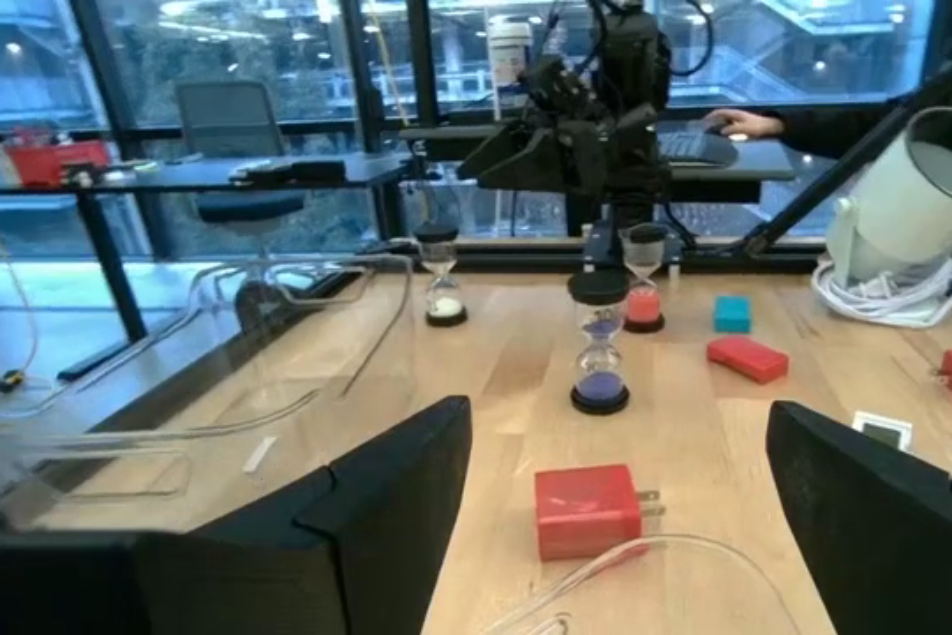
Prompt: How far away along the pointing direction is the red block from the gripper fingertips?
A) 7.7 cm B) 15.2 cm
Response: B

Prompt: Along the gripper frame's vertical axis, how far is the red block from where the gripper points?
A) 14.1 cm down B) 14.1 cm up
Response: A

